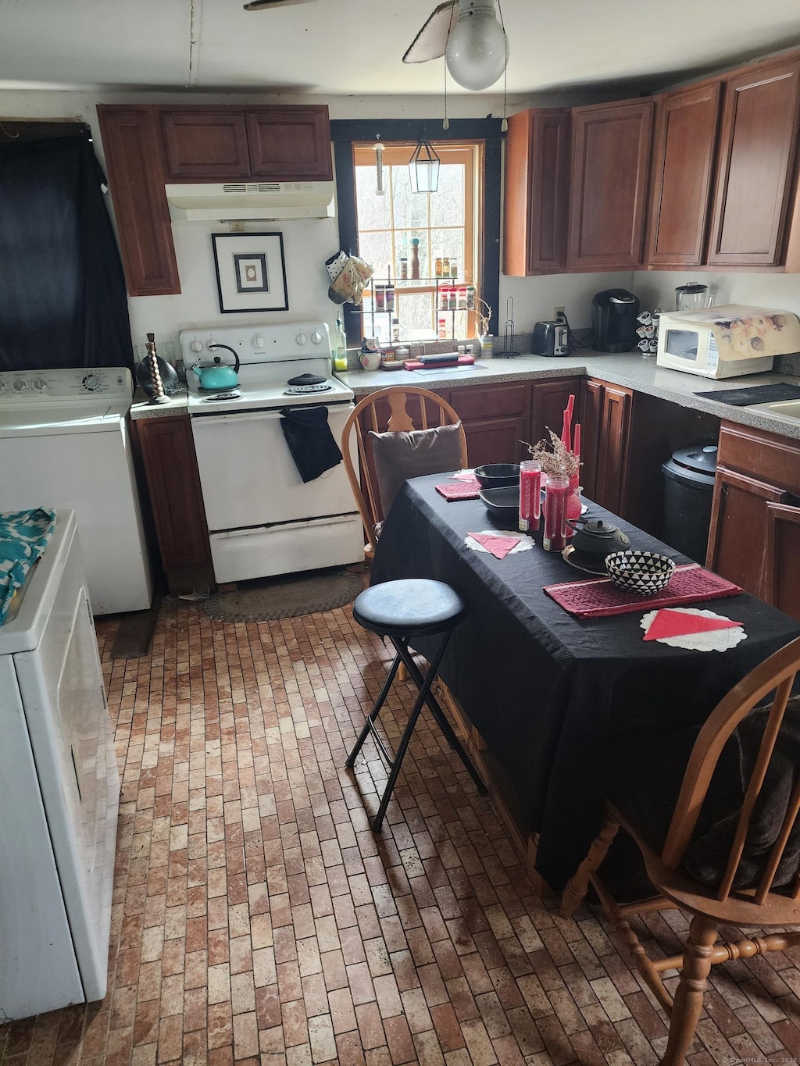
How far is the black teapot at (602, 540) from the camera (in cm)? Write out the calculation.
Endpoints: (571, 543), (630, 543)
Actual size ≈ 15.4 cm
Apparent size = 630 - 571 = 59 px
Focal length ≈ 730 px
Depth = focal length · actual size / apparent size = 730 · 15.4 / 59 = 190.5 cm
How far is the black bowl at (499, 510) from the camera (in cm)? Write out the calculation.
Endpoints: (502, 486), (502, 528)
Actual size ≈ 12.9 cm
Apparent size = 528 - 486 = 42 px
Depth = focal length · actual size / apparent size = 730 · 12.9 / 42 = 224.2 cm
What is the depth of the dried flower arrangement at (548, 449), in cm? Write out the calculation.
Endpoints: (523, 442), (578, 472)
Actual size ≈ 16.9 cm
Apparent size = √((578 - 523)² + (472 - 442)²) = 63 px
Depth = focal length · actual size / apparent size = 730 · 16.9 / 63 = 195.8 cm
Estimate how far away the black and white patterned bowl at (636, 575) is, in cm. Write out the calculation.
Endpoints: (605, 559), (673, 574)
Actual size ≈ 16.7 cm
Apparent size = √((673 - 605)² + (574 - 559)²) = 70 px
Depth = focal length · actual size / apparent size = 730 · 16.7 / 70 = 174.2 cm
